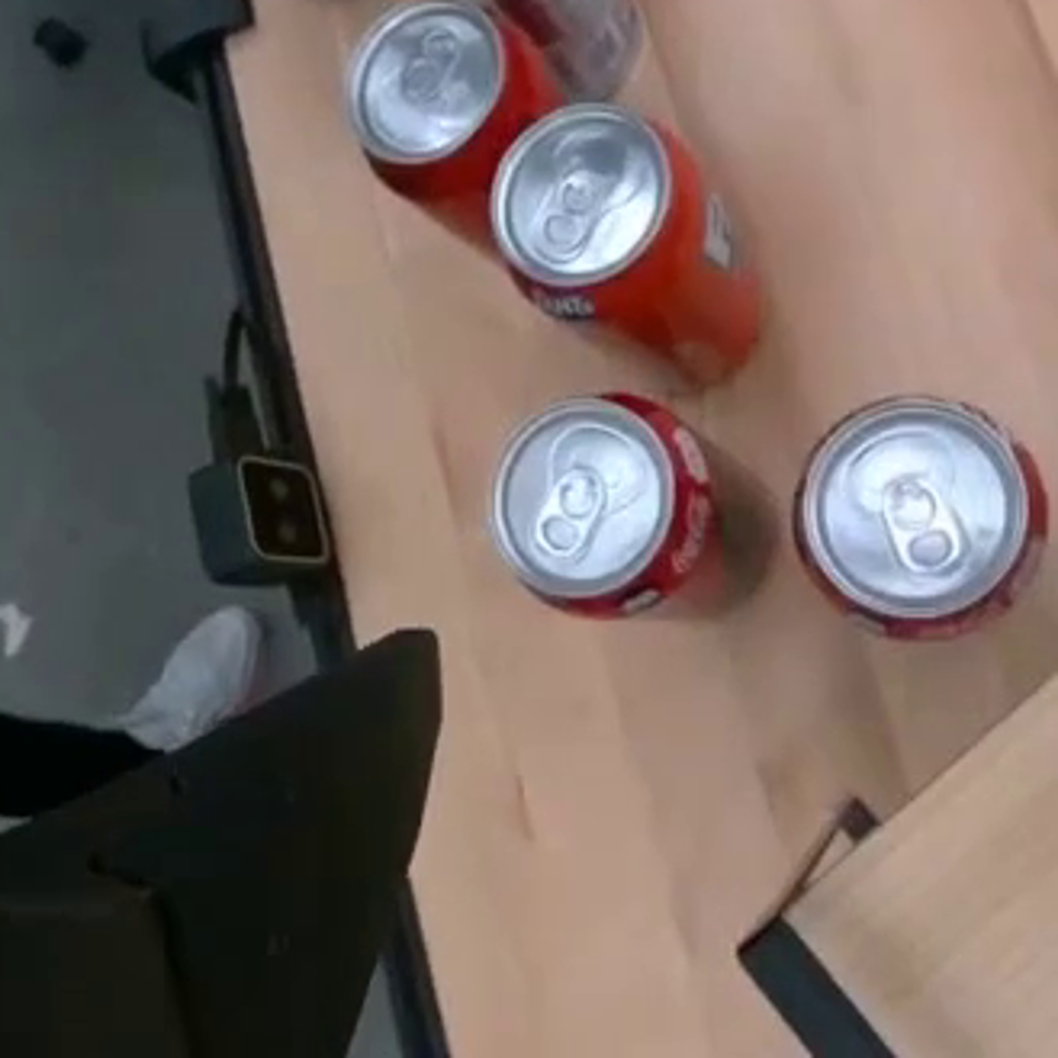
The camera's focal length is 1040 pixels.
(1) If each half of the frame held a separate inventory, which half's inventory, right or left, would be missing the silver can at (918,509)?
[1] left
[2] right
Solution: [1]
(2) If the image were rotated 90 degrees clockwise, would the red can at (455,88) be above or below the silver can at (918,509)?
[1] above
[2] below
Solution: [1]
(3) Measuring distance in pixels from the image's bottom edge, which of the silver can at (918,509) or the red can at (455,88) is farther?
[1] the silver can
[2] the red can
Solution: [2]
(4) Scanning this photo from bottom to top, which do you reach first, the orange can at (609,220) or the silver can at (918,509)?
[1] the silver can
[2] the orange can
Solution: [1]
